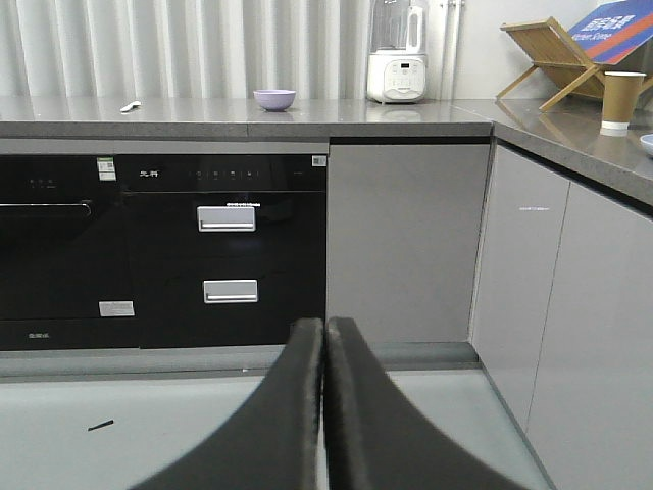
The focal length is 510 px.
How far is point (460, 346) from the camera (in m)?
1.691
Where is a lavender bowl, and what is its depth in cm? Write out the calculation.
Position in the image: (272, 101)
Opposite edges: (256, 100), (293, 100)
Size in pixels = 293 - 256 = 37 px
Actual size ≈ 11.3 cm
Depth = focal length × actual size / size in pixels = 510 × 11.3 / 37 = 155.8 cm
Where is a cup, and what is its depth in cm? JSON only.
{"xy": [619, 96], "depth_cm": 122.2}
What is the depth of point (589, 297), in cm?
98.3
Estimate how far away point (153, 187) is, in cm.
142.9
